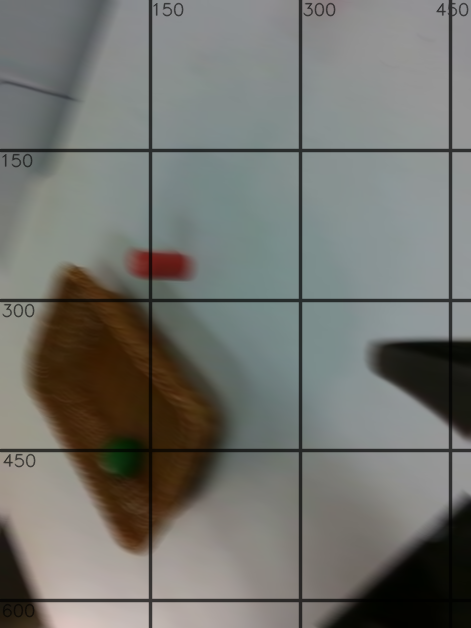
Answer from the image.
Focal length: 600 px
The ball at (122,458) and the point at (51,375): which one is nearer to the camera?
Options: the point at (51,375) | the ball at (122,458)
the ball at (122,458)
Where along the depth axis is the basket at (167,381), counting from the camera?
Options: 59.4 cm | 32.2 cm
59.4 cm
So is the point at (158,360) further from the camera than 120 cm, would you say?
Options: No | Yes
No
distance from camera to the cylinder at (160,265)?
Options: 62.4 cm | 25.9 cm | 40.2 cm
62.4 cm
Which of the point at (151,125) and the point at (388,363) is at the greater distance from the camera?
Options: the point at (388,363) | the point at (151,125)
the point at (151,125)
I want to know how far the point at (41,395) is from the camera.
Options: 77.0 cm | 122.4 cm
77.0 cm
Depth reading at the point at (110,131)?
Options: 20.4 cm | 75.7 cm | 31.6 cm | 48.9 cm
75.7 cm
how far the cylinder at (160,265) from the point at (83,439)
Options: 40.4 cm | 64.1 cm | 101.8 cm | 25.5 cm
25.5 cm
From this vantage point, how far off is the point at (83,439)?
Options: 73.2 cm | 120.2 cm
73.2 cm
